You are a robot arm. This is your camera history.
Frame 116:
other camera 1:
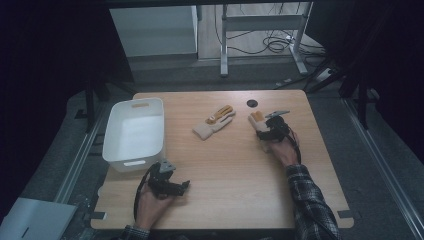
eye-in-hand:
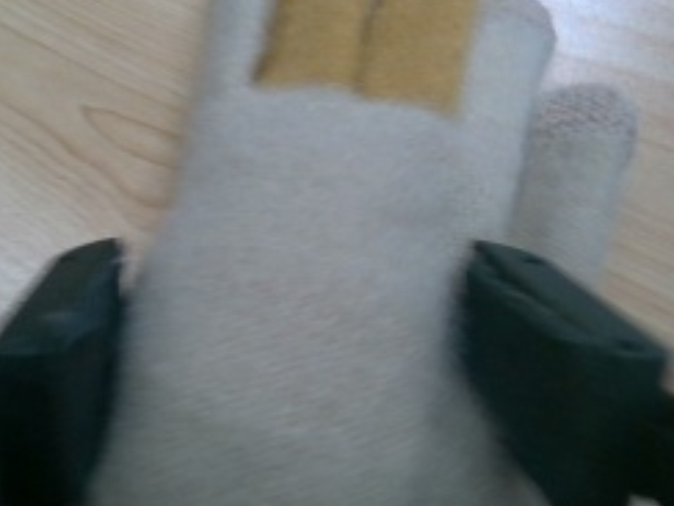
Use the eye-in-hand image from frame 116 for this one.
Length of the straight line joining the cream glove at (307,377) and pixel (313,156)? Approx. 3.8 cm.
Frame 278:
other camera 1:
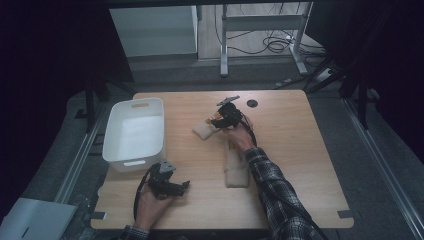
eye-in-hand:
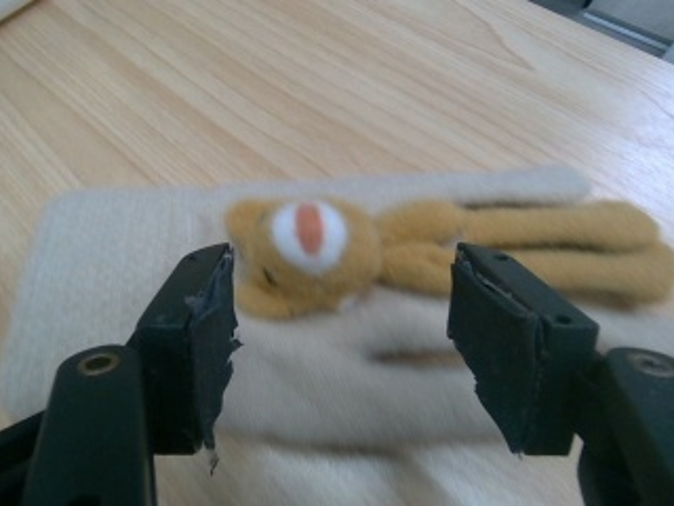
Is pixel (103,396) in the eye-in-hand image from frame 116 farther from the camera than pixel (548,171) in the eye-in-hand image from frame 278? No.
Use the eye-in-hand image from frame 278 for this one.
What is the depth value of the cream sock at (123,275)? Approx. 14.9 cm.
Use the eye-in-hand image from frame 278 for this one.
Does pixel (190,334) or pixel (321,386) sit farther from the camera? Pixel (321,386).
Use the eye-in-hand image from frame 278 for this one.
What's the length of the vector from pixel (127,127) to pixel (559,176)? Approx. 17.2 cm.
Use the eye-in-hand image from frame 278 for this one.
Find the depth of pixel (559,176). Approx. 18.3 cm.
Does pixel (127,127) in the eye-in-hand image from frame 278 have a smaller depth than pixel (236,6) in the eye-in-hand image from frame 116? No.
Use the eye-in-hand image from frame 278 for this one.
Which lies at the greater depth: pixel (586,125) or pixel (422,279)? Pixel (586,125).
